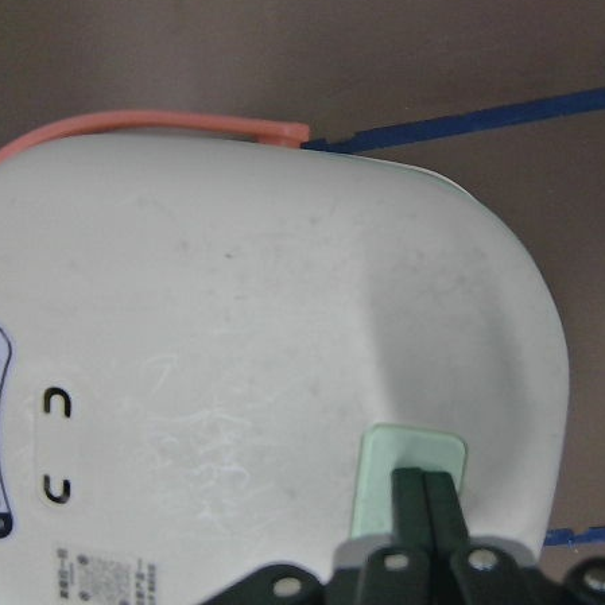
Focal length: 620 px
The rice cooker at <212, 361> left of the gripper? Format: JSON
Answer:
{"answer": true}
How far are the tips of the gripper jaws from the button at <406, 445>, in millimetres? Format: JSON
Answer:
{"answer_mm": 19}
